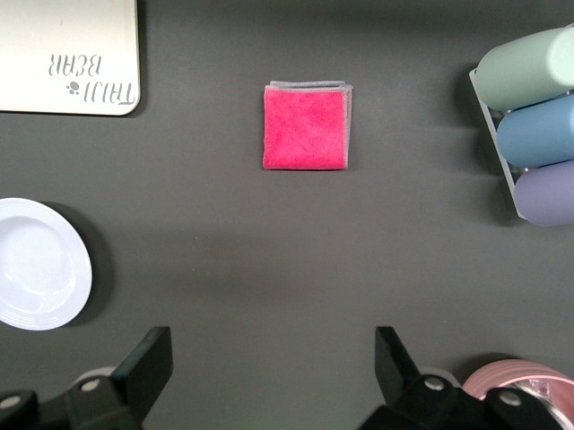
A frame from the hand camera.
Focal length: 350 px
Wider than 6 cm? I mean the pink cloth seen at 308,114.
Yep
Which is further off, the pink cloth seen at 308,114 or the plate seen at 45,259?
The plate
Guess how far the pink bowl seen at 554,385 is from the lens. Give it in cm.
Approximately 49.8 cm
